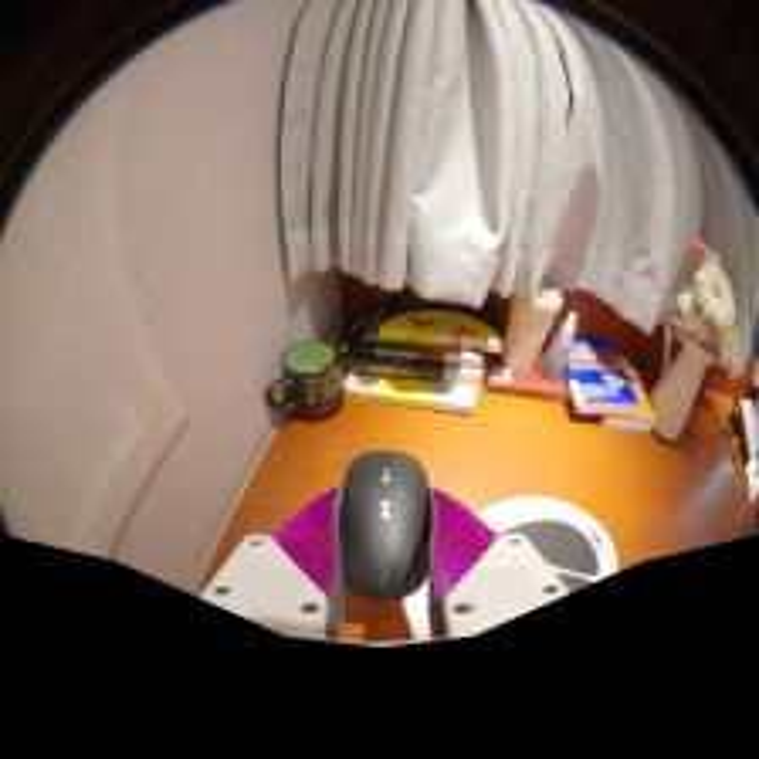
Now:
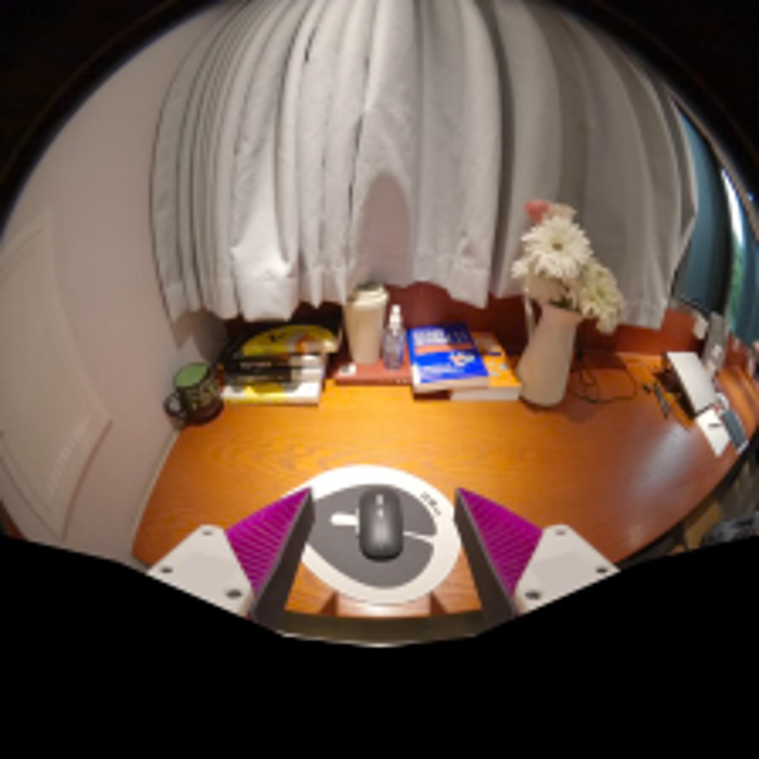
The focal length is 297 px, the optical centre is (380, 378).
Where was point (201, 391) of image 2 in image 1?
[326, 381]
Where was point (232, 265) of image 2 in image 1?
[411, 219]
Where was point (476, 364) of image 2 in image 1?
[628, 389]
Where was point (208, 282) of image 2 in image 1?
[359, 236]
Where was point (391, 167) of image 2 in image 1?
[596, 163]
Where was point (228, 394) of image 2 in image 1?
[353, 387]
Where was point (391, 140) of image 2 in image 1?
[595, 136]
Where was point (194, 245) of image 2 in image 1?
[337, 185]
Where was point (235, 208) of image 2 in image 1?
[425, 146]
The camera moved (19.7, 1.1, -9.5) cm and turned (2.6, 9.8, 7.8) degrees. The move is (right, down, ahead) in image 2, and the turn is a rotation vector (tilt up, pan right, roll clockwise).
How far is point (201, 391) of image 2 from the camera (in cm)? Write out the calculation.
Same point in image 1: (326, 381)
Lens distortion: too large to triangulate
Depth by eye ≈ 48.8 cm
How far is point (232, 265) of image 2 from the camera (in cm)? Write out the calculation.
Same point in image 1: (411, 219)
Lens distortion: too large to triangulate
Depth by eye ≈ 41.0 cm
